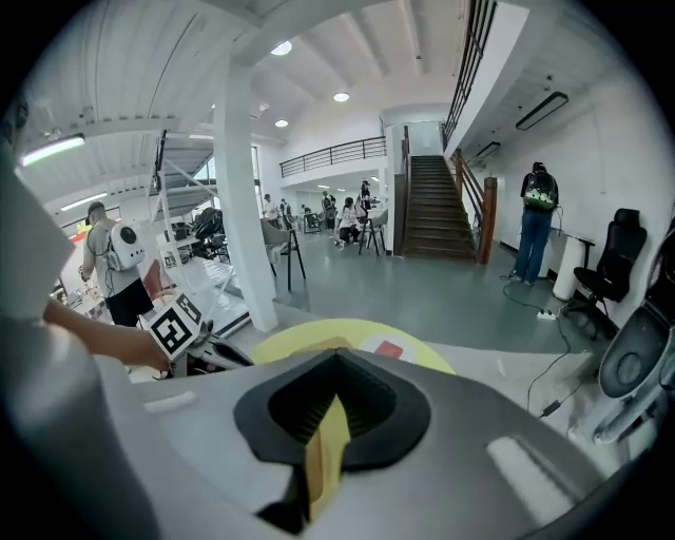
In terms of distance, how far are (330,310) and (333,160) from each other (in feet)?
20.706

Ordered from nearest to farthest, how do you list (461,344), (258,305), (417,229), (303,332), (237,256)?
(303,332) → (461,344) → (237,256) → (258,305) → (417,229)

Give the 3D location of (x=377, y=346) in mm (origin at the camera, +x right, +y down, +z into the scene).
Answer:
(108, 211, 415)

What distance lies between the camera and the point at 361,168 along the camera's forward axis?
5.281 metres

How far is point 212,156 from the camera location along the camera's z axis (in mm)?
1185

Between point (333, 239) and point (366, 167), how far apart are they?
3451 mm

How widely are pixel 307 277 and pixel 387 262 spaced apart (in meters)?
1.180

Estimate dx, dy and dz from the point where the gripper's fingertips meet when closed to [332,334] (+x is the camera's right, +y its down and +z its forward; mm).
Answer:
(-12, 151, 381)

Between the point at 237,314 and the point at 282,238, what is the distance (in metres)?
0.909

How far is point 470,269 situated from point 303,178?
663.5 centimetres

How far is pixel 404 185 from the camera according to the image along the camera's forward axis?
2096 millimetres

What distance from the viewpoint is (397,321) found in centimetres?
114.9

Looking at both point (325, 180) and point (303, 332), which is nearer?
point (303, 332)

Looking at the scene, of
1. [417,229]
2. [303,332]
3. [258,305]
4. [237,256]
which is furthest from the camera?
[417,229]

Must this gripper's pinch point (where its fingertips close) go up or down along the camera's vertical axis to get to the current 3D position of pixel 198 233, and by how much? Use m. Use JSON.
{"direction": "up", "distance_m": 0.340}

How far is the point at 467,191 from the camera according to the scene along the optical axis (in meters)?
2.501

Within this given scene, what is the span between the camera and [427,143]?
15.585 feet

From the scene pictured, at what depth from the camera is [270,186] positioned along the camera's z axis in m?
5.866

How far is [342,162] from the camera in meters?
5.396

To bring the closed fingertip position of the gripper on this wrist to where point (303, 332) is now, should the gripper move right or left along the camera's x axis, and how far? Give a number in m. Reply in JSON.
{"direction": "left", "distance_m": 0.110}

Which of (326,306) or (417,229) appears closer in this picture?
(326,306)

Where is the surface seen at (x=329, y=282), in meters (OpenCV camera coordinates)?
(-0.105, 0.130, 1.850)

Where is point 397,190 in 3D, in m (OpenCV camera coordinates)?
(0.869, -1.201, 2.137)

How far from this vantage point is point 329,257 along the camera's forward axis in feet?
8.837

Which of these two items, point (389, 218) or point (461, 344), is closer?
point (461, 344)

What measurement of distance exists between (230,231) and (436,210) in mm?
3442

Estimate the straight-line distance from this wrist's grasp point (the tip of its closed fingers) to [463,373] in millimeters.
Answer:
1004
